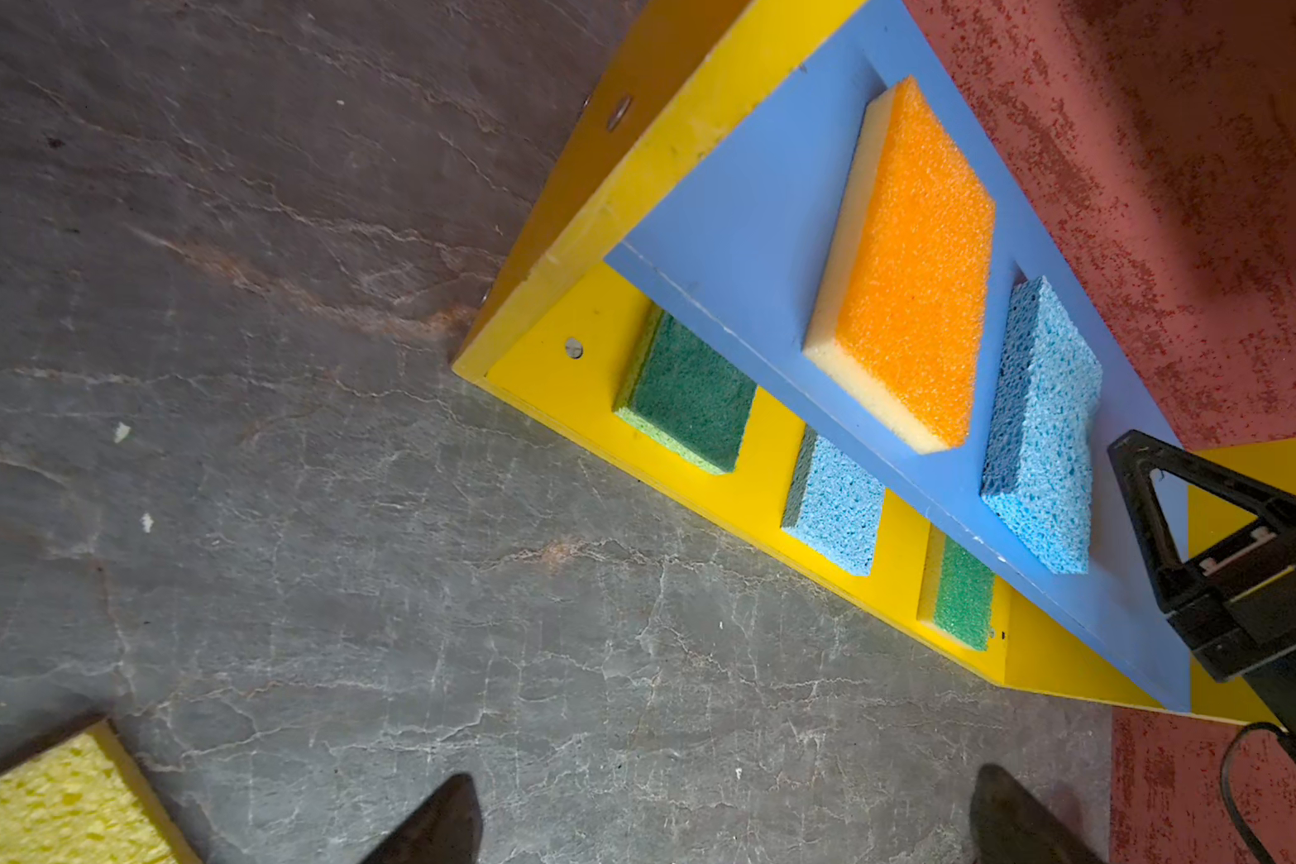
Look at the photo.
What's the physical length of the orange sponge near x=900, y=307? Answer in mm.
Around 120mm
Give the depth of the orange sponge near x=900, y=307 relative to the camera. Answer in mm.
Around 191mm
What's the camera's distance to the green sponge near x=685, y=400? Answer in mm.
Around 295mm
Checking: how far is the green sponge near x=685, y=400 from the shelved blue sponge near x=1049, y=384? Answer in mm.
Around 180mm
